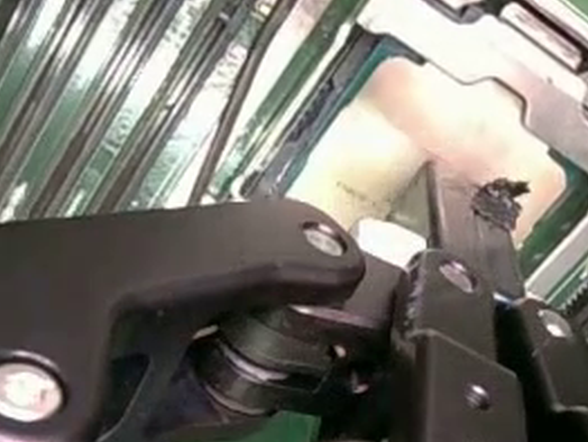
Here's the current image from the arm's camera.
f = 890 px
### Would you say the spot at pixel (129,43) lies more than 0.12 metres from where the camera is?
yes

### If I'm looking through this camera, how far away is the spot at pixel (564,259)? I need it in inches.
7.0 inches

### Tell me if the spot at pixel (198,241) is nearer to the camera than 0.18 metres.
yes

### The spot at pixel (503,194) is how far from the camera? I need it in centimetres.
15.5 centimetres

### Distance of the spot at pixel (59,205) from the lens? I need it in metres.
0.177 metres

